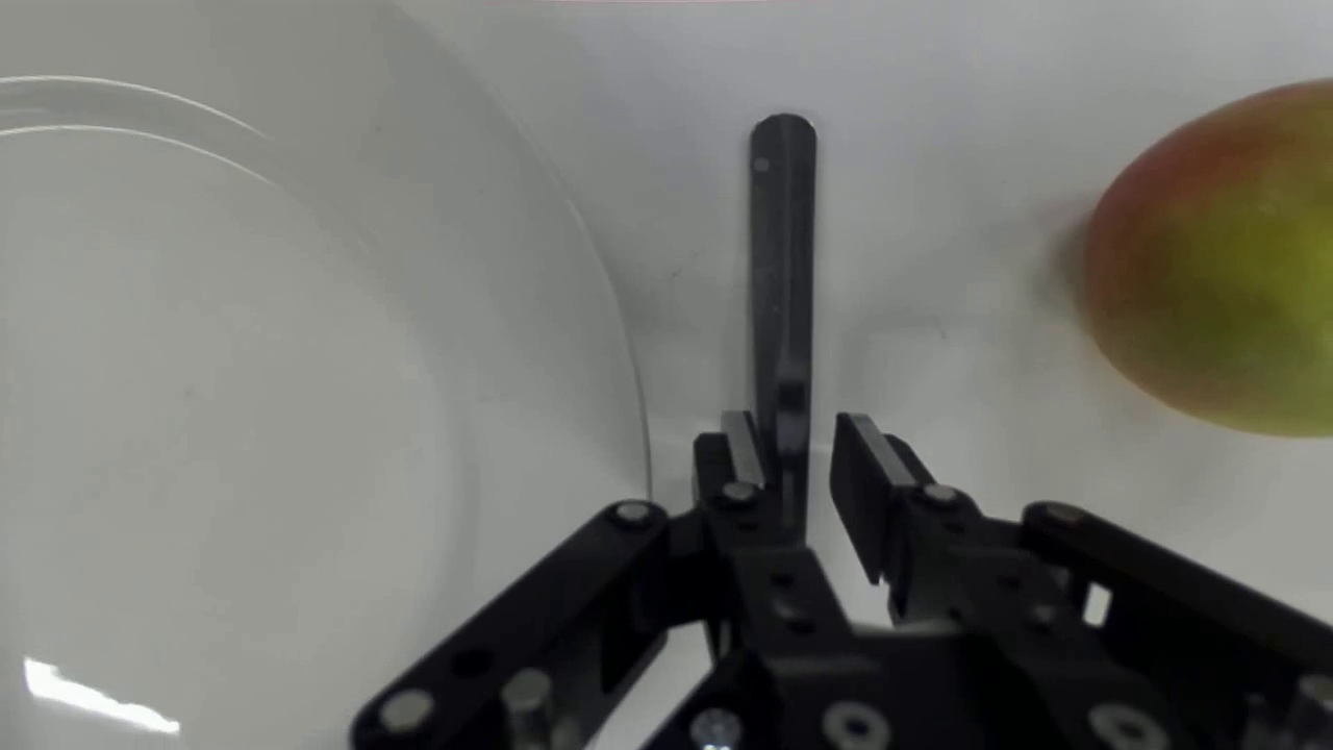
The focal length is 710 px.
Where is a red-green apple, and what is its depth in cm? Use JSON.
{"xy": [1210, 232], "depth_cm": 13.0}
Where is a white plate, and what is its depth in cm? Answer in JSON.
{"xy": [321, 423], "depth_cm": 17.0}
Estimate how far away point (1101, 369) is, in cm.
18.6
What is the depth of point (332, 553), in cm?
17.3
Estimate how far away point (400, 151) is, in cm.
16.1
